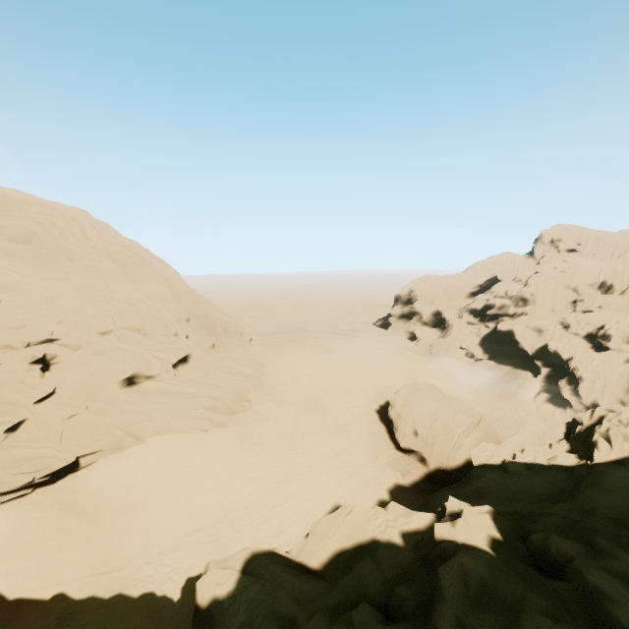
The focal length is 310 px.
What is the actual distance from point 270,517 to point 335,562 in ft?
52.1

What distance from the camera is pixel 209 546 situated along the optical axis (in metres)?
18.8

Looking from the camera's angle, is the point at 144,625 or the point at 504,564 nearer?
the point at 504,564

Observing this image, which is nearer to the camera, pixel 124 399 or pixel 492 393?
pixel 124 399

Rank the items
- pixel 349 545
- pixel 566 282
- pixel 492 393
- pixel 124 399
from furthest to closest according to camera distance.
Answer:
pixel 566 282 > pixel 492 393 > pixel 124 399 > pixel 349 545

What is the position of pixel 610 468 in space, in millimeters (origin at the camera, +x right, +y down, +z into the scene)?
(13213, 6858, 14023)

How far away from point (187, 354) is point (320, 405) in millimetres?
14165

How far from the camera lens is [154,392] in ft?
82.3

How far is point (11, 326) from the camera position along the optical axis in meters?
18.3

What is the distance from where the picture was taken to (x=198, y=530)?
64.4 feet

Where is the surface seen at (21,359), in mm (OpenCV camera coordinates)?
(-17213, 2624, 18453)

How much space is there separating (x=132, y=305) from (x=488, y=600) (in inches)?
1070

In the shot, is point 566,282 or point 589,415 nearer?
point 589,415

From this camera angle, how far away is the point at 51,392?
1958 centimetres

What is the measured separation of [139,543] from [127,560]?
0.97 metres

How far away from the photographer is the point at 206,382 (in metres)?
29.4

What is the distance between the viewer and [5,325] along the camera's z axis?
1812 centimetres

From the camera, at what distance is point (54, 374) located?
20.3m

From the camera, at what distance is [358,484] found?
80.6 ft

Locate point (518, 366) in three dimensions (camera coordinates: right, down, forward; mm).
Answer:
(32240, 8157, 49719)

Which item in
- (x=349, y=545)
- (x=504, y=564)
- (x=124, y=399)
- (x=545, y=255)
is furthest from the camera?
(x=545, y=255)

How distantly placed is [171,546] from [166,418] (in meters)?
8.30

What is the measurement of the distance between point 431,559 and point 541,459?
1322cm
